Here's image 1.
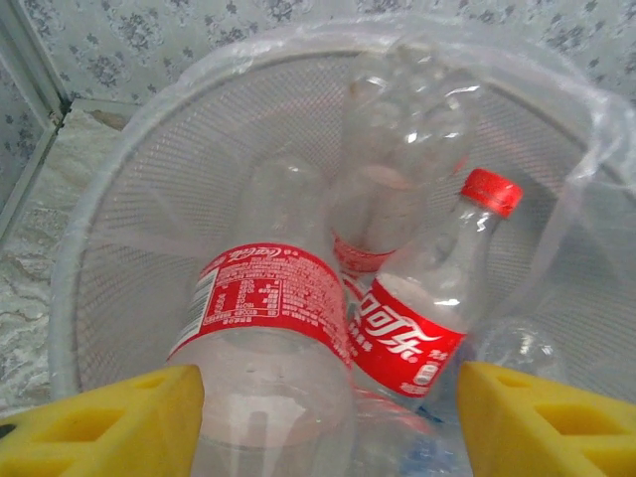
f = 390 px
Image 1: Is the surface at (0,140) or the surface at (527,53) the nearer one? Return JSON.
{"estimate": "surface at (527,53)"}

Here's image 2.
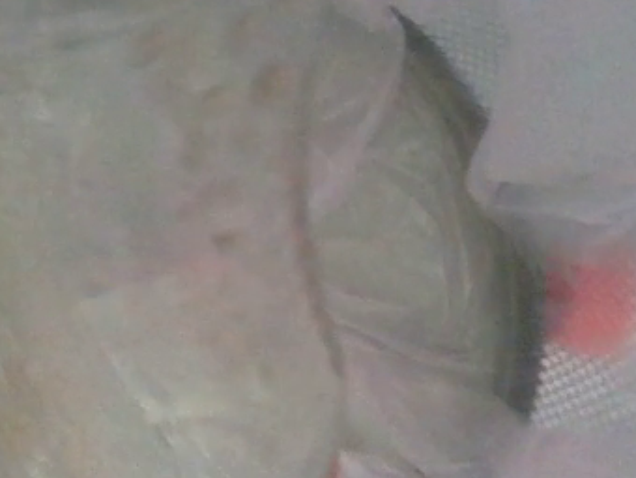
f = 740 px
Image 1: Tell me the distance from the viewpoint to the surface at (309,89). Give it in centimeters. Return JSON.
{"estimate_cm": 21.6}

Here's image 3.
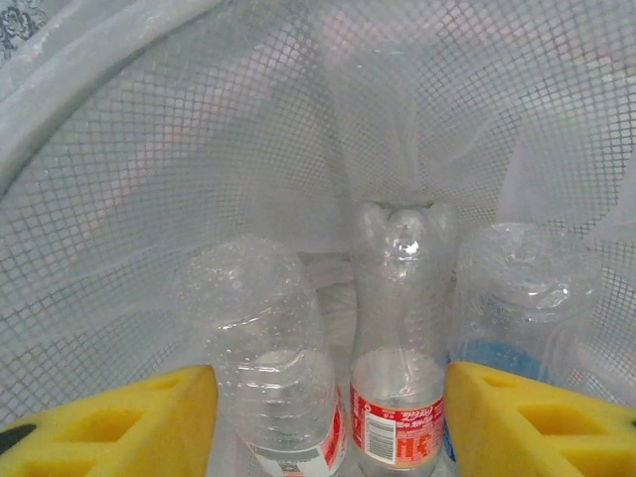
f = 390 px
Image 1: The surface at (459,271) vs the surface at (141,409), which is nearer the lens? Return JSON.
{"estimate": "surface at (141,409)"}

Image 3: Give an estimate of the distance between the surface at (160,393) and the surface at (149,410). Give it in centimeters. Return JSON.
{"estimate_cm": 0.6}

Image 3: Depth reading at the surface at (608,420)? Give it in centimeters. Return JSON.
{"estimate_cm": 6.3}

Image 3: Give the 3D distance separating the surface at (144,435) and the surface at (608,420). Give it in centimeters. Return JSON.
{"estimate_cm": 7.4}

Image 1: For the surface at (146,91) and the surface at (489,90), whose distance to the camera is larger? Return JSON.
{"estimate": "surface at (146,91)"}

